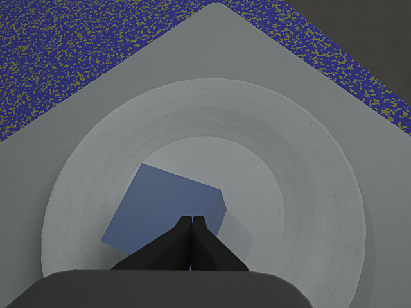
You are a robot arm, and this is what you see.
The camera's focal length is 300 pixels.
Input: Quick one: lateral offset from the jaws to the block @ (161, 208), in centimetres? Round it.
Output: 2 cm left.
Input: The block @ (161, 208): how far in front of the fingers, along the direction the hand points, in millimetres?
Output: 34 mm.
